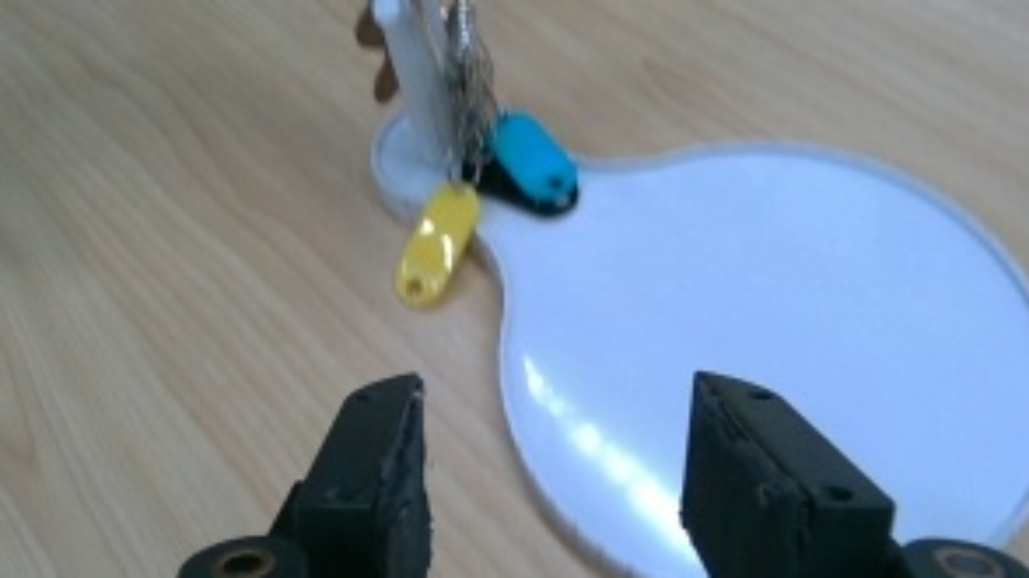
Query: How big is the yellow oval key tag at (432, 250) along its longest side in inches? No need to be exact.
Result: 2 inches
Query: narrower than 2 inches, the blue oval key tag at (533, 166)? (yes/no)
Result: yes
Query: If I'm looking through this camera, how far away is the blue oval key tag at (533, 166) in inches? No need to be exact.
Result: 11 inches
